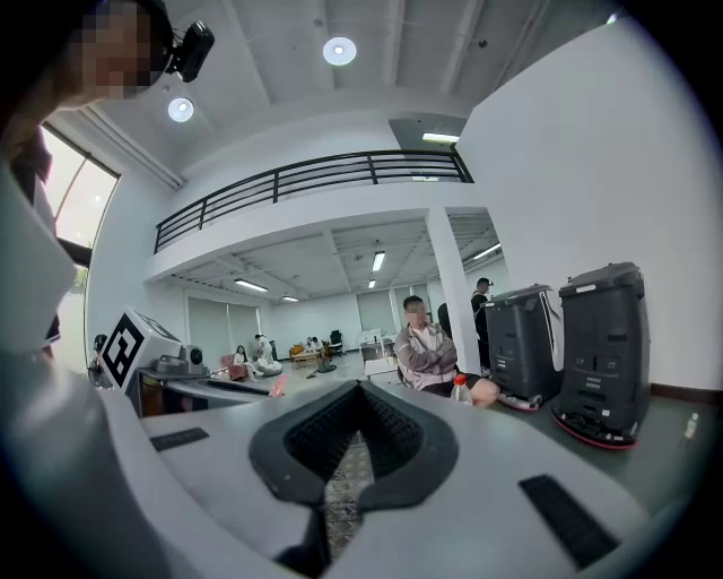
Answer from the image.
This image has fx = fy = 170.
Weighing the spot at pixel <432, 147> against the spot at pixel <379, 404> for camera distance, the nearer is the spot at pixel <379, 404>.
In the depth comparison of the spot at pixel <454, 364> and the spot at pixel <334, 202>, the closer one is the spot at pixel <454, 364>.
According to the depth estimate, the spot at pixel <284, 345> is 5.44 m from the camera.
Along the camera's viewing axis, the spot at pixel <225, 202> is 2.14 m out.
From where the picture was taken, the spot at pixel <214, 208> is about 2.12 m away.
